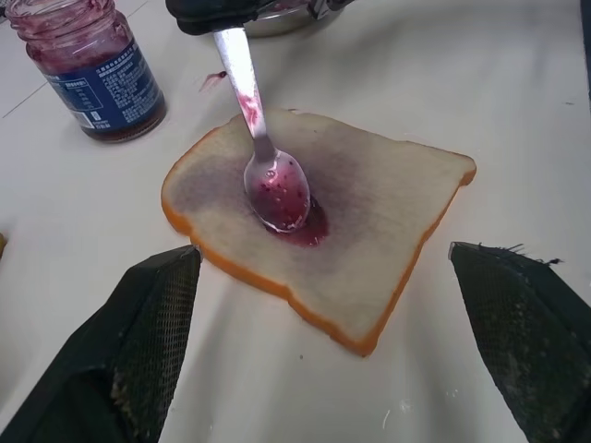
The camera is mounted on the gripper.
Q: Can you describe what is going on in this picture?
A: A gripper is using a utensil to spread dark red jam on bread, with a jar standing nearby on a pale tabletop.
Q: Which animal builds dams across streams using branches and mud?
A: The beaver builds dams across streams.
Q: Where along the depth axis is the teaspoon at 268,175, counting from the camera? (Unit: centimetres) Return JSON.
A: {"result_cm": 16.0}
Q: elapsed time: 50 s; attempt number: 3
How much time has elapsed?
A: 50 s have elapsed.
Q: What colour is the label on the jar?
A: The label is dark blue with white print.
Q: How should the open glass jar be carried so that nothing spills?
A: Upright, gripped around its sides
